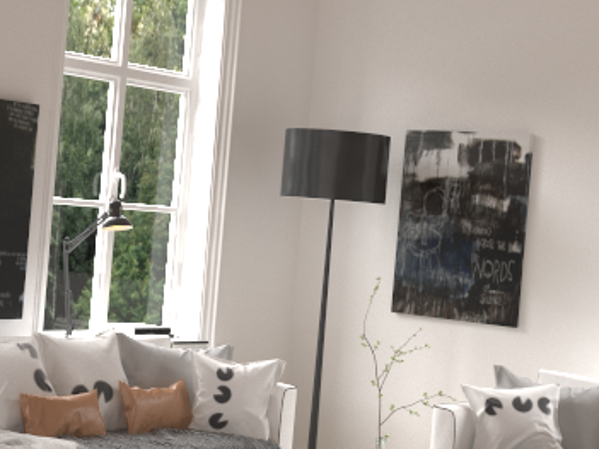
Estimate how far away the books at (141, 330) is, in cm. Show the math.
Endpoints: (110, 326), (171, 332)
Real span ≈ 28.7 cm
Apparent span = sqrt((171 - 110)^2 + (332 - 326)^2) = 61 px
Focal length ≈ 1510 px
Distance from the camera = focal length * real span / apparent span = 1510 * 28.7 / 61 = 710.4 cm
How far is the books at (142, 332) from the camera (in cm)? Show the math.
Endpoints: (112, 326), (173, 337)
Real span ≈ 28.6 cm
Apparent span = sqrt((173 - 112)^2 + (337 - 326)^2) = 62 px
Distance from the camera = focal length * real span / apparent span = 1510 * 28.6 / 62 = 696.5 cm
